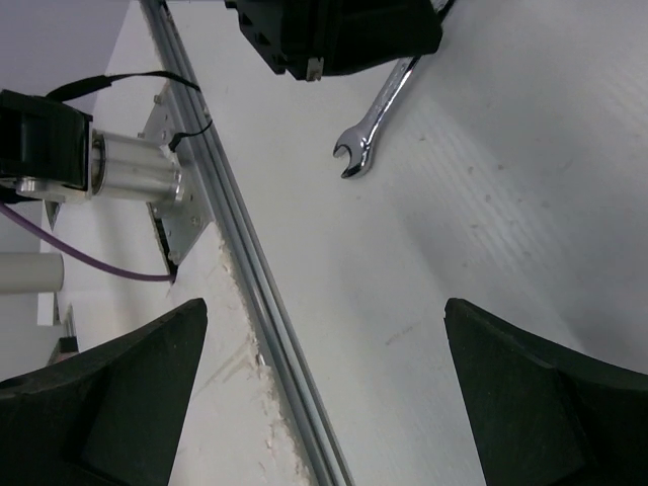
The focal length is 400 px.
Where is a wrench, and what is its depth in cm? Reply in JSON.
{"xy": [358, 139], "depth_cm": 25.7}
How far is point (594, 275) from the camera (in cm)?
16.5
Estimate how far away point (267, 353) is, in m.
0.319
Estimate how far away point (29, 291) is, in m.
0.758
